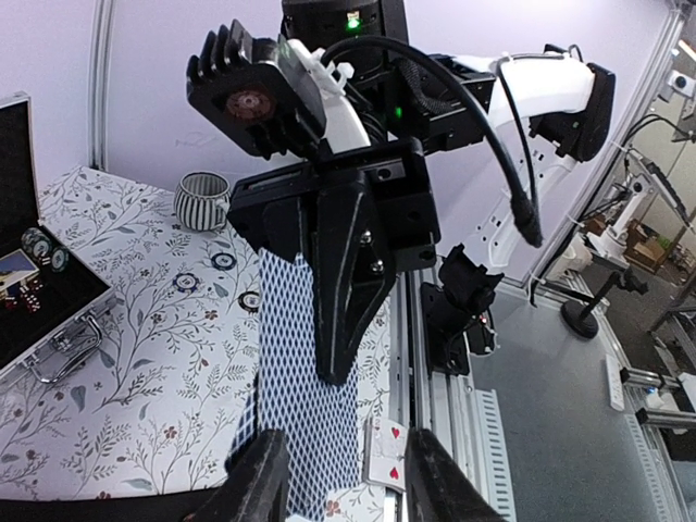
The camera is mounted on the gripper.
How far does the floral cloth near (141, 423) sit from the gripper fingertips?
About 34.0 centimeters.
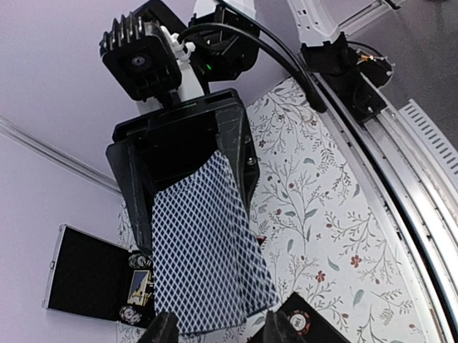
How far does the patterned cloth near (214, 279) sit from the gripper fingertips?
About 4.3 centimeters.
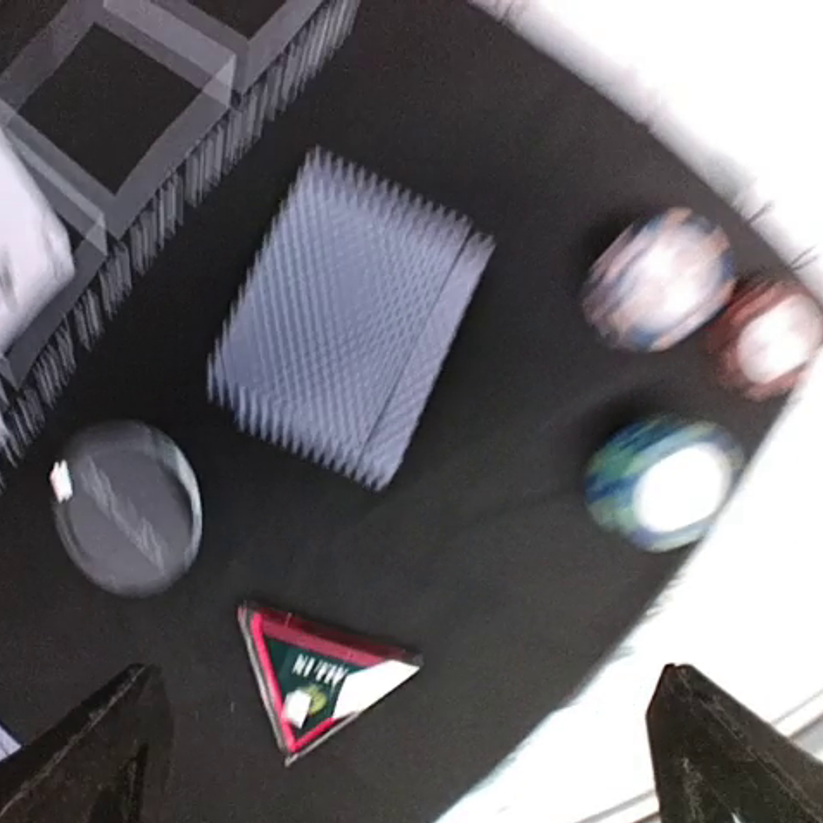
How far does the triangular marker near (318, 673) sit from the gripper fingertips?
About 13.0 centimeters.
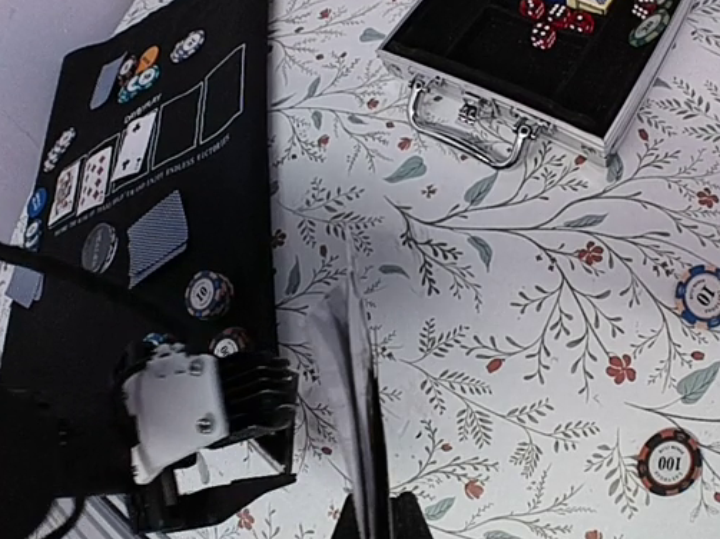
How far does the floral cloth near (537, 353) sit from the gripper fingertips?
About 21.7 centimeters.
